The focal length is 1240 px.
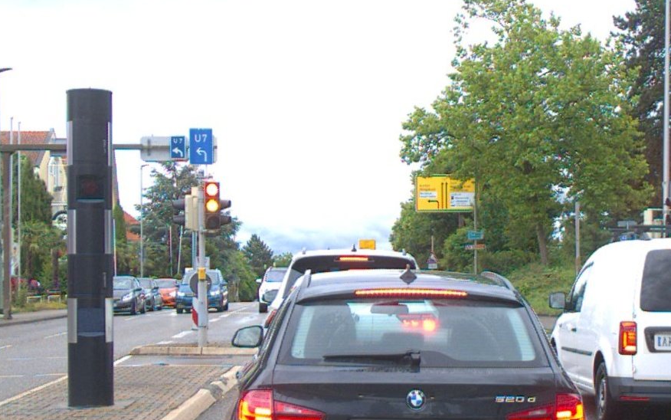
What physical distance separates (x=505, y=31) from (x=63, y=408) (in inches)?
1813

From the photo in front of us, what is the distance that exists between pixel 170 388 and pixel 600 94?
41.9 m

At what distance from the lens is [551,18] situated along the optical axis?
56966 millimetres

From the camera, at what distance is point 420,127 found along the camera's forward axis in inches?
2239

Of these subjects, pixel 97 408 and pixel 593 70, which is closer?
pixel 97 408

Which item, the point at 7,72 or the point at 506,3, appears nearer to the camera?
the point at 7,72

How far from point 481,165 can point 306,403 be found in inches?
2149

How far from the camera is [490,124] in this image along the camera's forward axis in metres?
56.9

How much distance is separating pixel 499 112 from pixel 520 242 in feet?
24.8

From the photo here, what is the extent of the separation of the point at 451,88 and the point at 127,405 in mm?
45097

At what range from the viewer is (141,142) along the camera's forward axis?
42042 millimetres

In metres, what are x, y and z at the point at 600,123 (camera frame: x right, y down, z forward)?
(11.97, -3.73, 55.61)

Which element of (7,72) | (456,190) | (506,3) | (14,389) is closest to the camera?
(14,389)

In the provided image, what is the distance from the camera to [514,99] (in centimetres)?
5322

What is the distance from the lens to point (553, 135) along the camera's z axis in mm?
52353

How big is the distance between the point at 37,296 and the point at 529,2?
25386 mm

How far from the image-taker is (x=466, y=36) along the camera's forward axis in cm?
5590

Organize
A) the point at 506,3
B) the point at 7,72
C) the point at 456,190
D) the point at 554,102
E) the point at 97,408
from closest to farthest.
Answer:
1. the point at 97,408
2. the point at 7,72
3. the point at 554,102
4. the point at 506,3
5. the point at 456,190

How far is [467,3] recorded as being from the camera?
55781 millimetres

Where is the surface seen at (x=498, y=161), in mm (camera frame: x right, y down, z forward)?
(7420, -2114, 56082)

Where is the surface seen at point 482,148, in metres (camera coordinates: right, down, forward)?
(6.87, -2.74, 57.88)

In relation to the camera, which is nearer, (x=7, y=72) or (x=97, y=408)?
(x=97, y=408)

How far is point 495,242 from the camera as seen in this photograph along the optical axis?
64.5 meters
